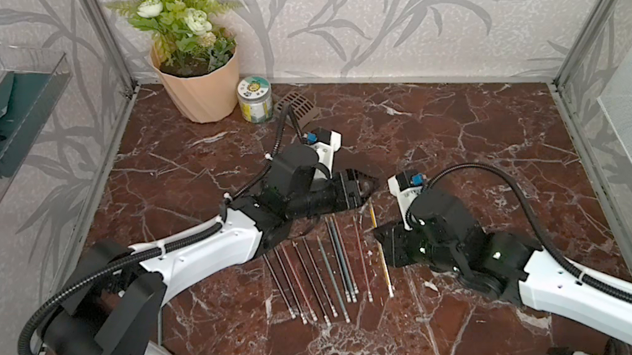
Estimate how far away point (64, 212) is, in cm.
99.3
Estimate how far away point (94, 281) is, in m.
0.455
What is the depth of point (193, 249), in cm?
52.5
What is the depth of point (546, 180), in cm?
103.4
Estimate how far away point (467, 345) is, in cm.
81.9
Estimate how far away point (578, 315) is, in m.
0.514
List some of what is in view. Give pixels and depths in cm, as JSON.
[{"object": "teal capped pencil", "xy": [326, 259], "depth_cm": 91.1}, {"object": "black capped pencil", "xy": [312, 283], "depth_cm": 88.0}, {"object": "navy capped pencil", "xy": [348, 297], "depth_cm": 86.2}, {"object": "red pencil", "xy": [358, 233], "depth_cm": 94.8}, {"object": "green capped pencil", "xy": [335, 227], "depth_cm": 95.3}, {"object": "small tin can", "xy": [256, 94], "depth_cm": 109.8}]
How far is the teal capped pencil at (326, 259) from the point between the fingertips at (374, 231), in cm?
16.0
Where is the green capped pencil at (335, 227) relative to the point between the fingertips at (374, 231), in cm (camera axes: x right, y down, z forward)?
-6.7, 2.8, 15.0
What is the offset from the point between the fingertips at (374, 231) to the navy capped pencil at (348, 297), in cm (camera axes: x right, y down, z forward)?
-4.4, 13.9, 5.9
